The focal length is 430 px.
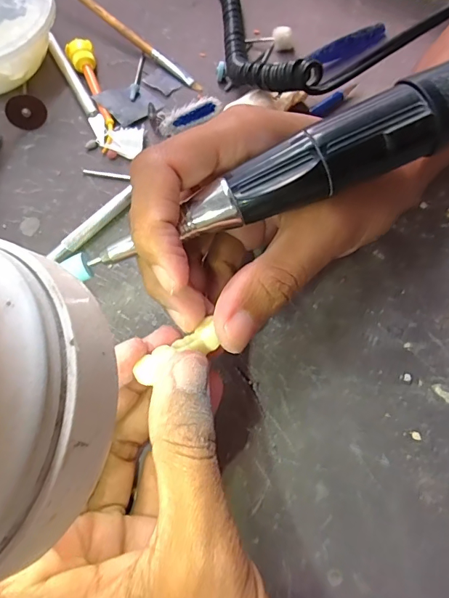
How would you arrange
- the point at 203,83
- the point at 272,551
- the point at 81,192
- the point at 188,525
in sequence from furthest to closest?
the point at 203,83 → the point at 81,192 → the point at 272,551 → the point at 188,525

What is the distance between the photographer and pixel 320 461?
19.0cm

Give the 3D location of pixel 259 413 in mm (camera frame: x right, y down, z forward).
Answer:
(14, 46, 195)

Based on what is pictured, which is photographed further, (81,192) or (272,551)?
(81,192)

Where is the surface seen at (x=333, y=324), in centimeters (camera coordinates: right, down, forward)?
(5.1, 1.0, 21.1)

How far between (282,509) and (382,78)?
10.51 inches

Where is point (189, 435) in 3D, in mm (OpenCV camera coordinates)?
(-11, 38, 133)

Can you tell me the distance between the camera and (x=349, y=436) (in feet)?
0.637

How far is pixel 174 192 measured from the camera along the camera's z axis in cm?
13.6

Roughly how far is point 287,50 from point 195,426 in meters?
0.264

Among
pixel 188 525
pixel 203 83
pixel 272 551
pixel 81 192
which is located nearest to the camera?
pixel 188 525

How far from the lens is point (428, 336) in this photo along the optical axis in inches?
8.31

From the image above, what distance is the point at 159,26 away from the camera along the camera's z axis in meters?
0.288

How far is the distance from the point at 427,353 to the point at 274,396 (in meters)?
0.075

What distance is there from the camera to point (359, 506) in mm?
185

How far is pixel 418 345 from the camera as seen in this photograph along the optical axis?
209 mm

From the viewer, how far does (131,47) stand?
0.275 m

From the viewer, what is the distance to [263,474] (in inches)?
7.37

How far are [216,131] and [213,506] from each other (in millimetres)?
116

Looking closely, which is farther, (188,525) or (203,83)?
(203,83)

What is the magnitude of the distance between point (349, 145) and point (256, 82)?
10.5 cm

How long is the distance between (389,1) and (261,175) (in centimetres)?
27.4

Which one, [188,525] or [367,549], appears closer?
[188,525]
